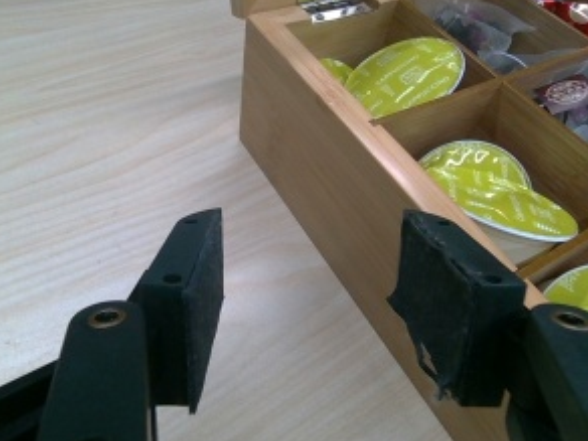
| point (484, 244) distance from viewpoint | 13 cm |
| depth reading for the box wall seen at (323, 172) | 18 cm |
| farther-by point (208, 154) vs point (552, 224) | 9 cm |
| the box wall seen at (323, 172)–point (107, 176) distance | 11 cm |
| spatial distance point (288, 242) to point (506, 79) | 12 cm |
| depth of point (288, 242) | 21 cm |
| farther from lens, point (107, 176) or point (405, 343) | point (107, 176) |
